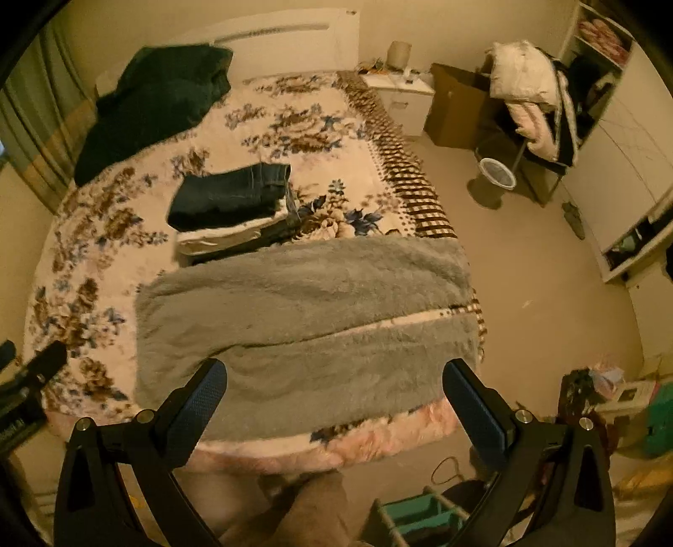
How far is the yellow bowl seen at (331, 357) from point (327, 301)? No yellow bowl in view.
